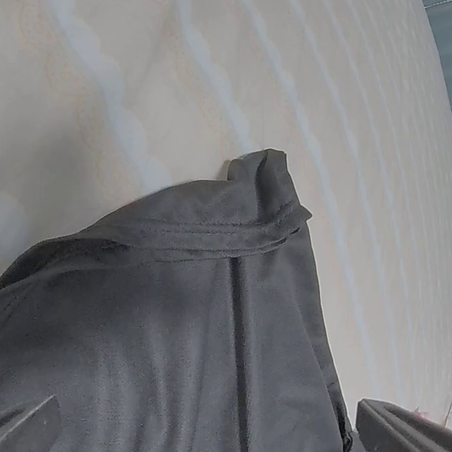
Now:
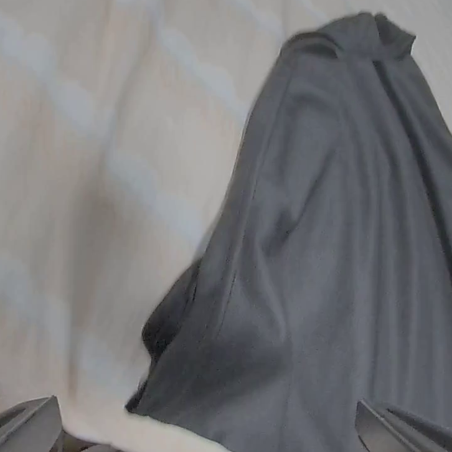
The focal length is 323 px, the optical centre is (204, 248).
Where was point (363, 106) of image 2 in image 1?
[155, 350]
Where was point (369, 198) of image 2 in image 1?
out of view
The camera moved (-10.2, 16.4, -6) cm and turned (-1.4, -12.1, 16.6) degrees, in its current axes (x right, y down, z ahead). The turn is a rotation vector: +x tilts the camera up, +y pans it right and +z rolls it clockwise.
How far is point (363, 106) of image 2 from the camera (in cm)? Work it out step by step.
Match in image 1: (155, 350)
Lens distortion: too large to triangulate
Depth ~ 22.9 cm
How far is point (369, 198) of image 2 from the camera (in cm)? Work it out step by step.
Match in image 1: out of view, so can't triangulate
Depth ~ 21.6 cm
